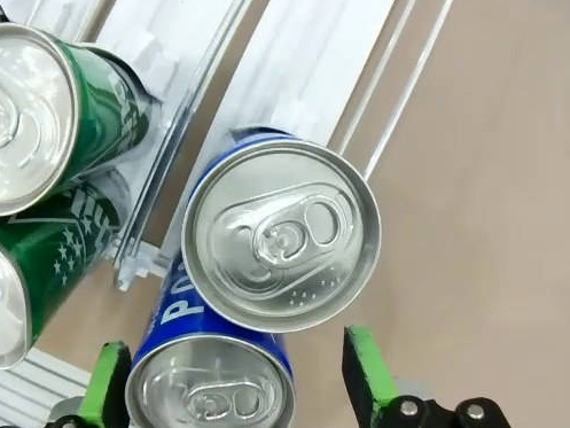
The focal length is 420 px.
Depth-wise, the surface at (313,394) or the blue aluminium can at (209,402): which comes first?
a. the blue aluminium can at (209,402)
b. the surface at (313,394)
a
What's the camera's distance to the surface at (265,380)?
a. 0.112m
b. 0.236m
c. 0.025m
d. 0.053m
a
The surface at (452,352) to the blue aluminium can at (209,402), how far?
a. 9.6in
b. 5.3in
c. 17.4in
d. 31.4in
a
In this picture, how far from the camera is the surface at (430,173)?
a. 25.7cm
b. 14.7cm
a
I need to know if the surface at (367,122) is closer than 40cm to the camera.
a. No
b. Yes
b
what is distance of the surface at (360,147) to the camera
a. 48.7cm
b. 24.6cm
b
